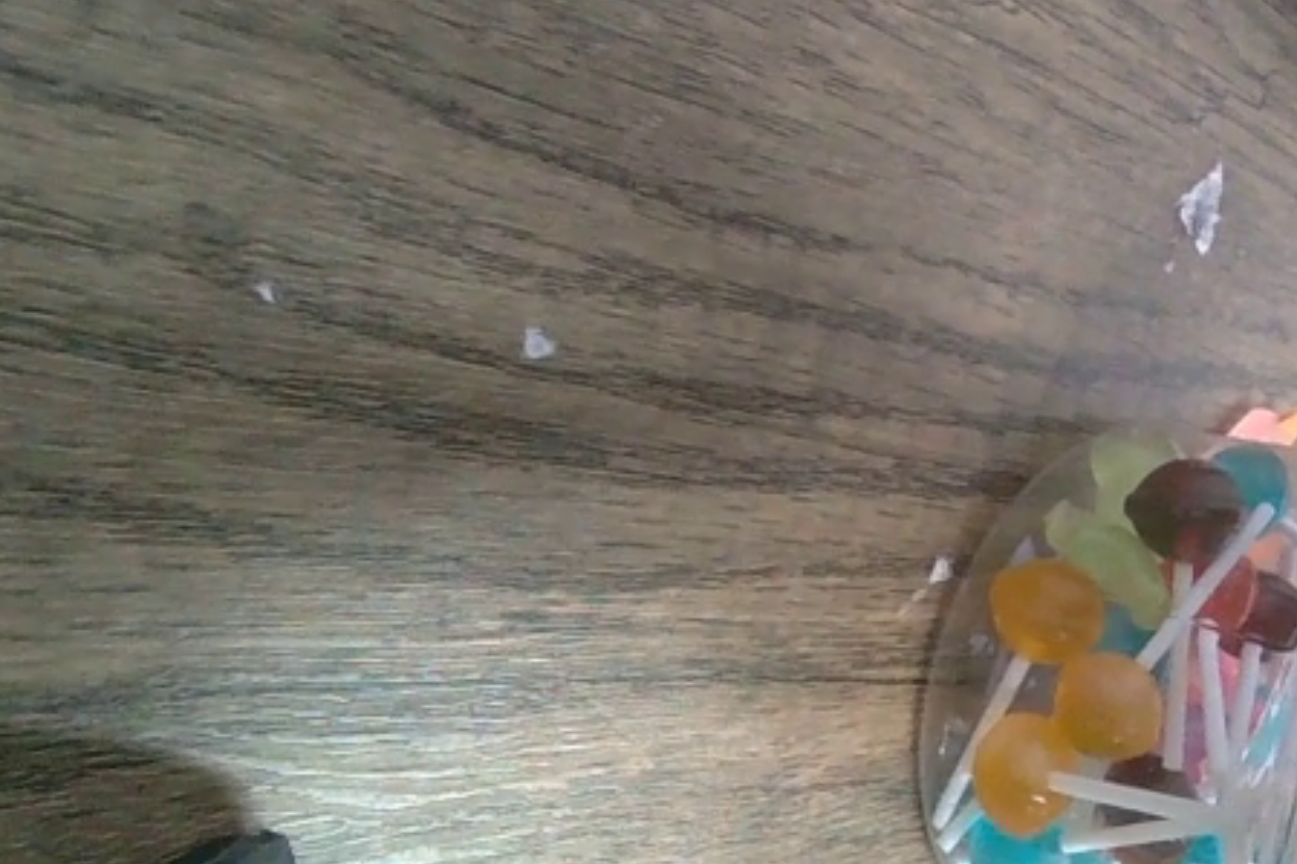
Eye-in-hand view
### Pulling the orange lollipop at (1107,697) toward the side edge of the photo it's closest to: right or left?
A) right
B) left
A

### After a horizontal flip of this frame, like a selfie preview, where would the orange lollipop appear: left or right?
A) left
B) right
A

